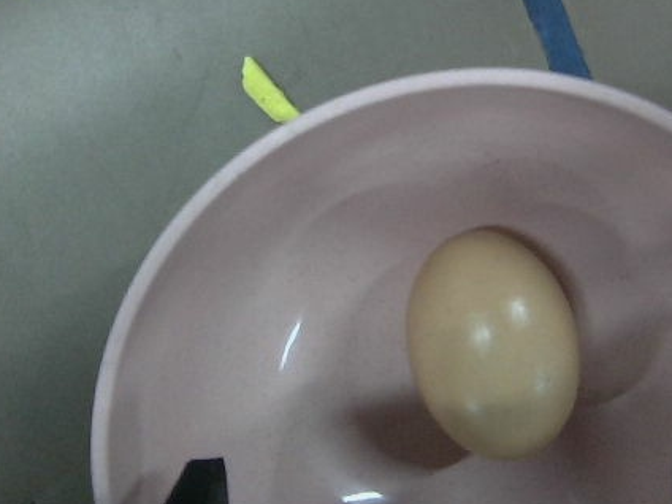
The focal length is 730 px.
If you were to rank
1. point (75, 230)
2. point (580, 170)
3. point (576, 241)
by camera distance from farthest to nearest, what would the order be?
point (75, 230), point (576, 241), point (580, 170)

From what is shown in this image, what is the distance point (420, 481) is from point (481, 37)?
0.402 ft

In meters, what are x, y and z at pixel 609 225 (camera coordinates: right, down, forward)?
(0.067, -0.006, 0.175)

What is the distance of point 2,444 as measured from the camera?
0.217 metres

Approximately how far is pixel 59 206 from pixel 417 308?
0.331 feet

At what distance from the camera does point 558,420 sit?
7.06 inches

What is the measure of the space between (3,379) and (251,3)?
0.124 meters

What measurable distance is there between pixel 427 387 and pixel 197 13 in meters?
0.114

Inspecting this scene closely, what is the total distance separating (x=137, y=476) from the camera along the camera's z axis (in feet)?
0.526

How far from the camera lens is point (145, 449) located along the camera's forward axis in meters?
0.163

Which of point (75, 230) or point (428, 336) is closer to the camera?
point (428, 336)

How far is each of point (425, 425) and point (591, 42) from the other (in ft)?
0.377

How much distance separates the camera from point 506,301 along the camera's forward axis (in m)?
0.176

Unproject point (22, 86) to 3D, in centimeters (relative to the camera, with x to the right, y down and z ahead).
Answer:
(-8.3, -4.4, 19.9)

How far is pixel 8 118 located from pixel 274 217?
0.084 metres

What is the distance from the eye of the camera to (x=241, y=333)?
0.612ft

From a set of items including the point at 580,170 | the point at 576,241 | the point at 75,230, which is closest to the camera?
the point at 580,170

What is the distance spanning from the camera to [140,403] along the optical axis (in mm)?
160

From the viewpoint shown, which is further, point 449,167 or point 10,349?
point 10,349

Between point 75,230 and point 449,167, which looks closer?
point 449,167

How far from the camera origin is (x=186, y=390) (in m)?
0.174

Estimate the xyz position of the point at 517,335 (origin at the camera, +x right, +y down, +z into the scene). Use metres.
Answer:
(0.043, 0.020, 0.174)

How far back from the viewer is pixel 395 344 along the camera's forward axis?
20.1 centimetres
